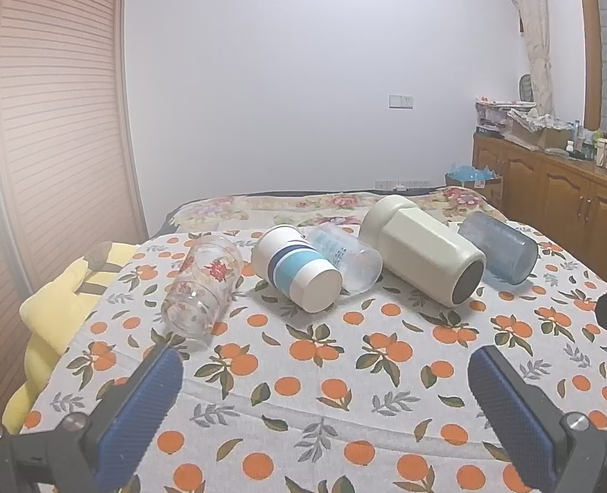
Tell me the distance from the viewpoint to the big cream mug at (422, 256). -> 33.1 cm
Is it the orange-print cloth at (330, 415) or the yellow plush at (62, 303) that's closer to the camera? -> the orange-print cloth
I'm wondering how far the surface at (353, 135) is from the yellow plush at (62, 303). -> 205.3 cm
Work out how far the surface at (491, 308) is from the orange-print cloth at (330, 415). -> 22.1 cm
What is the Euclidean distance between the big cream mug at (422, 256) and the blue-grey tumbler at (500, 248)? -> 12.1 cm
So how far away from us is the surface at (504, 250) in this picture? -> 35.9 cm
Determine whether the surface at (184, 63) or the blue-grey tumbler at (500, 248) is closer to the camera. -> the blue-grey tumbler at (500, 248)
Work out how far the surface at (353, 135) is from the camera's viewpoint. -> 219.2 cm
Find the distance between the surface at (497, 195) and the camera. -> 188.1 cm
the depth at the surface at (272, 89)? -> 203.0 cm
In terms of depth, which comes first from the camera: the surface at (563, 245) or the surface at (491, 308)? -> the surface at (491, 308)
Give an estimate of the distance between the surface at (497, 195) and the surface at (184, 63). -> 216.9 cm
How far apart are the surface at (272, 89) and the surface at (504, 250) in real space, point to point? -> 200.0 cm
